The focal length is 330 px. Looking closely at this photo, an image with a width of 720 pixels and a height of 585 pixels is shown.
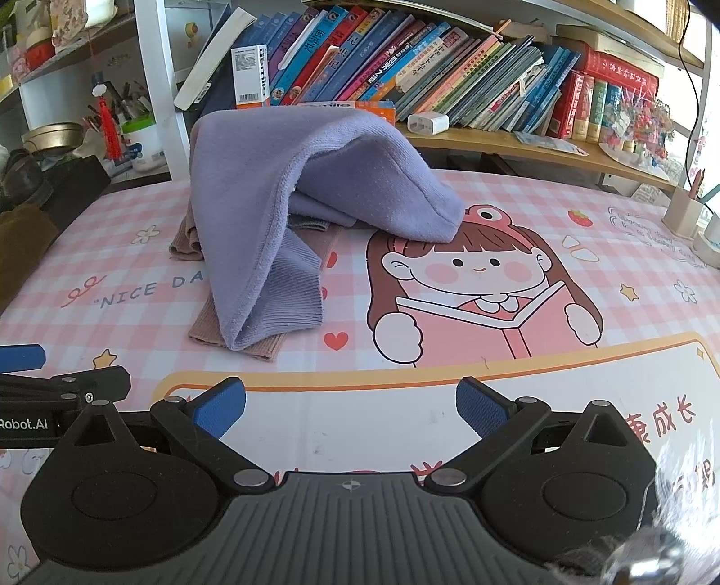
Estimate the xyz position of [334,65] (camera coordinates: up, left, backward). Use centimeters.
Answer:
(34.7, 2.3, -40.8)

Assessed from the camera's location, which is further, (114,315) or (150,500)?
(114,315)

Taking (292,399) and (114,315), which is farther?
(114,315)

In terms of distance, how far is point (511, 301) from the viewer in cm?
24.9

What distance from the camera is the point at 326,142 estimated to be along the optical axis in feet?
0.596

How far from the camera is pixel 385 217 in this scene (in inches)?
11.15

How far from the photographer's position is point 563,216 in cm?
35.0

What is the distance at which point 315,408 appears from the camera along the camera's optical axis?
191 millimetres

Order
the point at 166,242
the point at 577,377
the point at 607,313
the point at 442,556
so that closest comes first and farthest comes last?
the point at 442,556 < the point at 577,377 < the point at 607,313 < the point at 166,242

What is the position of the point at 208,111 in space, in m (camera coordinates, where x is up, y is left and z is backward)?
(0.307, 0.230, -0.448)

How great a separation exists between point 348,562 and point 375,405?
15.9 cm

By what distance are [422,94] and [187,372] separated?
488mm

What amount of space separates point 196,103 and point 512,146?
463 millimetres

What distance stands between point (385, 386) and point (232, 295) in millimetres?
113

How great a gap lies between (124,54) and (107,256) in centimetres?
61.8

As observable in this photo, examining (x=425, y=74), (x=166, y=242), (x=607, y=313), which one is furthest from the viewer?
(x=425, y=74)

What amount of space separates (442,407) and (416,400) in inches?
0.65

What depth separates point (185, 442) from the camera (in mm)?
62

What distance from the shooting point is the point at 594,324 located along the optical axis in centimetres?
22.6

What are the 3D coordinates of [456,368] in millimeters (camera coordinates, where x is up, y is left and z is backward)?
(-44, -69, -208)

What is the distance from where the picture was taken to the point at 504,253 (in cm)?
29.2

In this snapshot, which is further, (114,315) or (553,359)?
(114,315)

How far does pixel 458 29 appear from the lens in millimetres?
364
